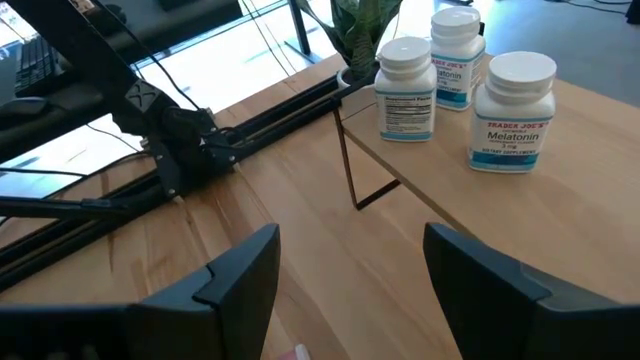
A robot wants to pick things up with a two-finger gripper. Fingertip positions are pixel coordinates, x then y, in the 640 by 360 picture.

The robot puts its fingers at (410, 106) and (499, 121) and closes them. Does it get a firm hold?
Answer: No

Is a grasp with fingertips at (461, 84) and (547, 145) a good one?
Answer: Yes

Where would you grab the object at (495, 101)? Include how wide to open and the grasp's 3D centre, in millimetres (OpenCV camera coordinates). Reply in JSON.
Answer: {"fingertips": [[457, 101], [572, 115]], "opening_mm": 73, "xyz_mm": [131, -52, 230]}

